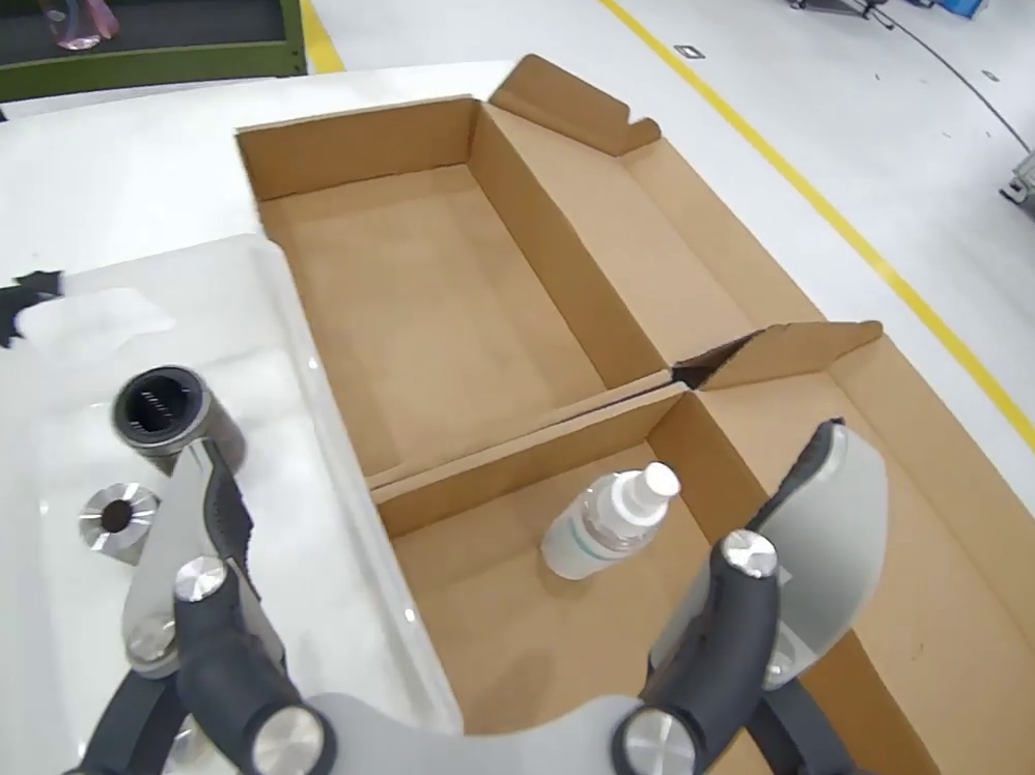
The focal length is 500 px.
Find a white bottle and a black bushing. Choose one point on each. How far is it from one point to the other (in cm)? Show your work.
White bottle: pixel (604, 522), depth ~ 22.8 cm
Black bushing: pixel (159, 412), depth ~ 27.7 cm
Offset in the image plane ~ 24.7 cm
Depth offset = 27.7 - 22.8 = 4.9 cm
Straight-line distance = sqrt(offset in the image plane**2 + depth offset**2) = sqrt(24.7**2 + 4.9**2) = 25.2 cm
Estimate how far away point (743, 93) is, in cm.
183.6
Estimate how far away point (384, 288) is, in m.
0.402
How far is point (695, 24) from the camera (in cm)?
210.7
